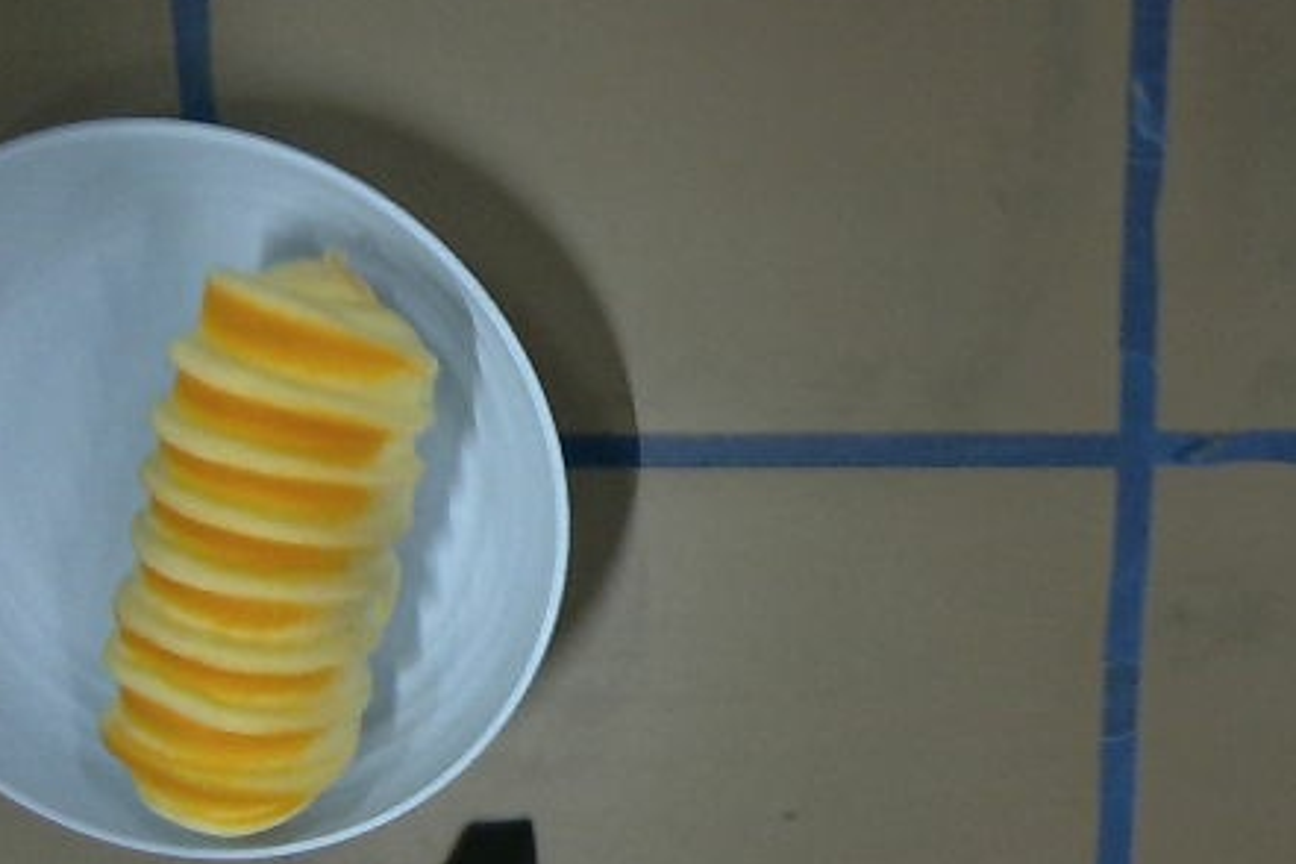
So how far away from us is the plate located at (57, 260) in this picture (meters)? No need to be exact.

approx. 0.36m

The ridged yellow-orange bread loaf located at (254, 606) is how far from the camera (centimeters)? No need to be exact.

approx. 34cm

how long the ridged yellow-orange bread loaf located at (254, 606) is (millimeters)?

approx. 153mm

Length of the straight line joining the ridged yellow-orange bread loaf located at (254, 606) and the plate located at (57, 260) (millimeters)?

approx. 110mm

